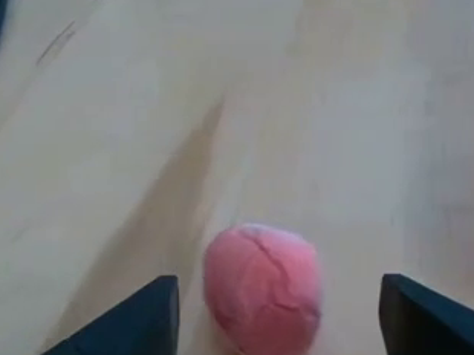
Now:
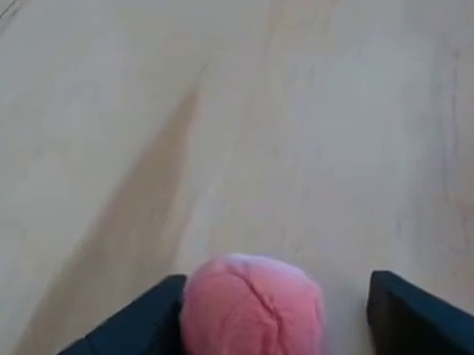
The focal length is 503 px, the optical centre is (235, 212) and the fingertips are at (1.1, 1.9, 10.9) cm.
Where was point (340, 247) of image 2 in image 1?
[343, 233]
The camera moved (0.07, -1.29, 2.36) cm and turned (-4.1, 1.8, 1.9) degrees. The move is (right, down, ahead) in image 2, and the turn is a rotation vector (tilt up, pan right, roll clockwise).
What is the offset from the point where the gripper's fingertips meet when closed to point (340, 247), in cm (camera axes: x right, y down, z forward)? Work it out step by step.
Same point in image 1: (343, 233)
Lens distortion: small
Without the rotation = (343, 233) rotated by (4.1, -1.8, -1.9) degrees = (327, 194)
Shift in y = 194 - 247 = -53 px
Pixels from centre = 194 - 212 = -18 px
Depth = (focal length × move down - pixels from centre × move ahead) / shift = (503 × (-1.29) - (-18) × 2.36) / (-53) = (-648.87 - (-42.48)) / (-53) = -606.39 / (-53) = 11.4 cm
Right of the camera = (x - centre x) × depth / focal length = (340 - 235) × 11.4 / 503 = 2.4 cm
Down from the camera = (y - centre y) × depth / focal length = (247 - 212) × 11.4 / 503 = 0.8 cm
Offset = (right, down, depth) - fingertips = (2.4, 0.8, 11.4) - (1.1, 1.9, 10.9) = (1.3, -1.1, 0.5) cm
Between the fingers? maybe
